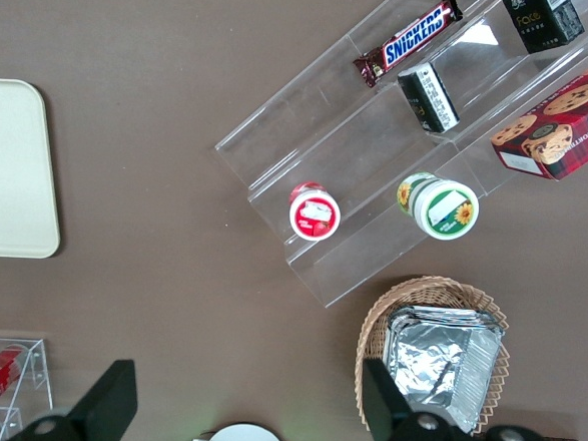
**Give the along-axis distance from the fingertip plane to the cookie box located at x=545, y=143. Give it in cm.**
20.1 cm

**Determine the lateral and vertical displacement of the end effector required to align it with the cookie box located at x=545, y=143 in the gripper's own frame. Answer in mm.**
right: 249 mm, up: 104 mm

